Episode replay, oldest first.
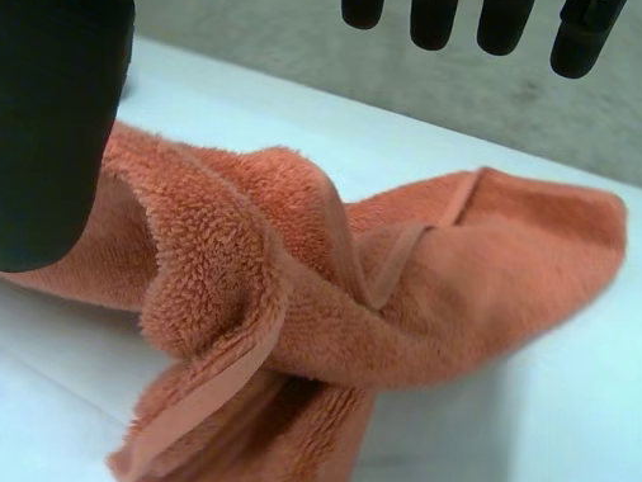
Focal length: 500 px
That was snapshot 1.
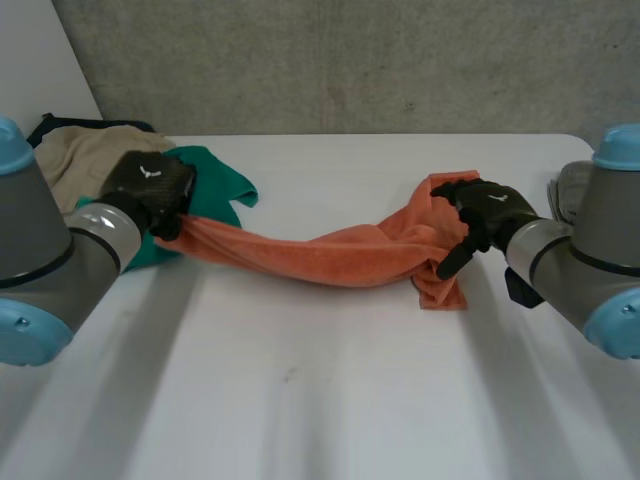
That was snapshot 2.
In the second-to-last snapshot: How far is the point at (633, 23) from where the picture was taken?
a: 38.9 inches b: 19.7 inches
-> b
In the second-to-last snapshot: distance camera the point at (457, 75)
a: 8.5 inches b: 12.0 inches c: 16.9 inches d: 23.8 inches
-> d
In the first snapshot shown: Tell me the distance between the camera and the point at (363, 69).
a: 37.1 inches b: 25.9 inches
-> b
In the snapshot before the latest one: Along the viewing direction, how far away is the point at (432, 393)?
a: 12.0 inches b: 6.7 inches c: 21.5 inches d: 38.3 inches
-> a
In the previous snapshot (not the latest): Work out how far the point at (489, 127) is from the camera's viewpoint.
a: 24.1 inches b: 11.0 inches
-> a
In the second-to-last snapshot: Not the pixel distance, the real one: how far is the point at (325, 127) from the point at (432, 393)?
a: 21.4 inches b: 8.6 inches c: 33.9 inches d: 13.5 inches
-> d
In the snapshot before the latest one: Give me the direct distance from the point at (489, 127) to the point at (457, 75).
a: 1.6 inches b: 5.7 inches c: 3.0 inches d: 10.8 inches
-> c
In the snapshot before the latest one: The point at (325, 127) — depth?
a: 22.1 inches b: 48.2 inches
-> a
